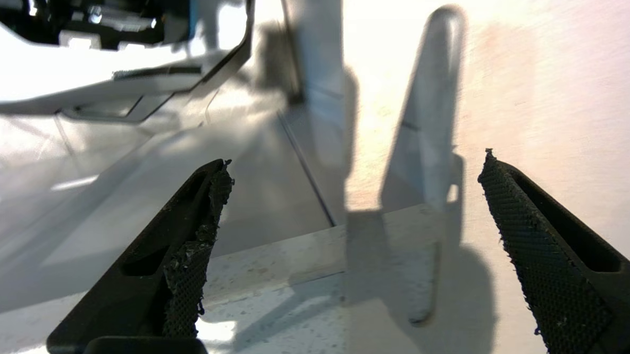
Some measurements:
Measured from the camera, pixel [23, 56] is 23.6 in away.
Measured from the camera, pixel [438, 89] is 5.2 in away.
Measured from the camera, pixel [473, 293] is 6.6 in away.
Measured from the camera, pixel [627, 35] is 5.2 in away.
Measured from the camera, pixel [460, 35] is 4.9 in away.
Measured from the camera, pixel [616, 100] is 5.6 in away.
